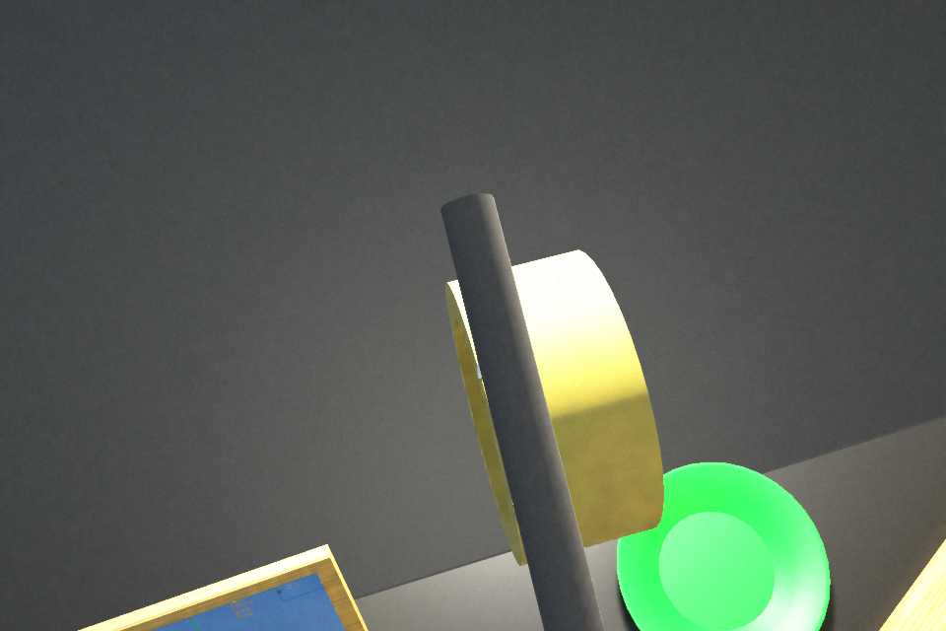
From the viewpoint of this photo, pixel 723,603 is 0.600 meters away.
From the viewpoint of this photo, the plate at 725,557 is 0.612 meters away.
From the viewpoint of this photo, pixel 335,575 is 0.431 meters away.
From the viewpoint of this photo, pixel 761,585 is 0.604 meters away.
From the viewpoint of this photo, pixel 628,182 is 1.444 meters away.
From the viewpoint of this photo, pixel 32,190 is 1.458 meters away.
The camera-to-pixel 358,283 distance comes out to 1.379 meters.
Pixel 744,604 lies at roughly 0.599 meters from the camera.
